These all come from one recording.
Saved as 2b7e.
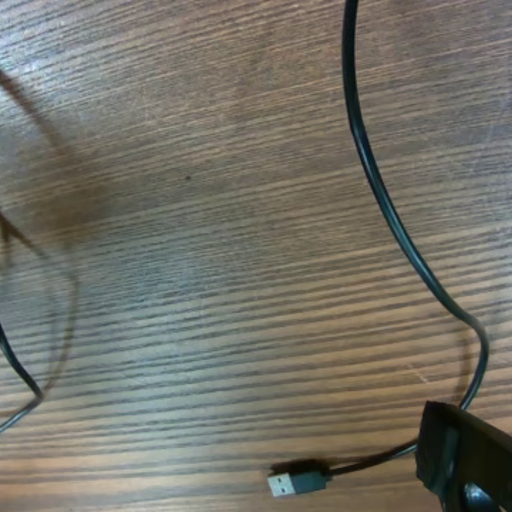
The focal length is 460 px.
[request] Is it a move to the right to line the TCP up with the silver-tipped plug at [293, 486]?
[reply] yes
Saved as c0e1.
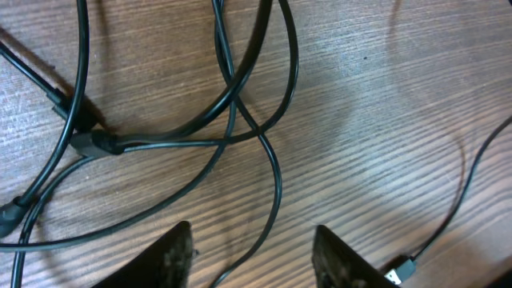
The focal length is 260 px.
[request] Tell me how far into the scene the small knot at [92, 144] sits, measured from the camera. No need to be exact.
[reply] about 11 centimetres
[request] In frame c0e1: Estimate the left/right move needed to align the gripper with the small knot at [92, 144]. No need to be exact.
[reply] left: 7 centimetres
